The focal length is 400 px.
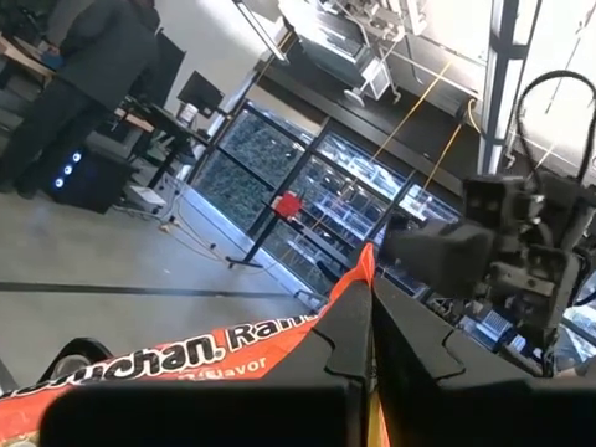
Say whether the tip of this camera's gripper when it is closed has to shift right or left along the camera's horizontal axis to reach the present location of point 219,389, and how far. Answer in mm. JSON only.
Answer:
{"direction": "left", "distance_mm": 27}

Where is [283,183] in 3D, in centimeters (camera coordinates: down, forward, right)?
(-50.2, 507.5, -16.5)

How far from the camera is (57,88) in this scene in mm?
2796

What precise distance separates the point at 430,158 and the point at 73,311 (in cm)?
376.2

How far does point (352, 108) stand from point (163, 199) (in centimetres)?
251.8

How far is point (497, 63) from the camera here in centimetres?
199.9

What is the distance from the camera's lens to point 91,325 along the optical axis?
87.12 inches

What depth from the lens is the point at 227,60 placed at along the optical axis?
5.06m

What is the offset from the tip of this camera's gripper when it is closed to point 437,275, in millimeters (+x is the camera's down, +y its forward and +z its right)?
(19, 189, 86)

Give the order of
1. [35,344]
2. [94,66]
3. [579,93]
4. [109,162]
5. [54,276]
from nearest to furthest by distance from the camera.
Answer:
1. [35,344]
2. [54,276]
3. [94,66]
4. [579,93]
5. [109,162]

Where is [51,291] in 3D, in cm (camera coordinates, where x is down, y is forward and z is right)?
(36.7, 228.7, -132.3)

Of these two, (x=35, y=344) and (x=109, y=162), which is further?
(x=109, y=162)

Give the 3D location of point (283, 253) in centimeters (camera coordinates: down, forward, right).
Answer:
(37.0, 492.3, -16.0)

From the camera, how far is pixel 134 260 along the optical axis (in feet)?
10.72

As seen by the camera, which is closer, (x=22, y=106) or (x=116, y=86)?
(x=116, y=86)

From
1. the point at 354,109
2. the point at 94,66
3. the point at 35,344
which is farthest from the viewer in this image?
the point at 354,109

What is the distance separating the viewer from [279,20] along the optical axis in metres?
4.91

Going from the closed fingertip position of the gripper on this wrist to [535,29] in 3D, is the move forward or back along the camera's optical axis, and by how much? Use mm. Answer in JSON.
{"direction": "forward", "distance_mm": 1608}

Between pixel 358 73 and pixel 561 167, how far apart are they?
2.37 metres

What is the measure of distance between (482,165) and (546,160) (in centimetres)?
106.6

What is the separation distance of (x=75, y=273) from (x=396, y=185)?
330.9cm

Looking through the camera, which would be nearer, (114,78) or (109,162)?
(114,78)

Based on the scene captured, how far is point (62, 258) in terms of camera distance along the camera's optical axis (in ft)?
8.74

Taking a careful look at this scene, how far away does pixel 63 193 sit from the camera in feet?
11.16

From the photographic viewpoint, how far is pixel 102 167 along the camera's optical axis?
11.448 ft

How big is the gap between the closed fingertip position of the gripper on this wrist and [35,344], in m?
2.16

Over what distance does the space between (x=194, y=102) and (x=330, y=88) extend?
1822 mm
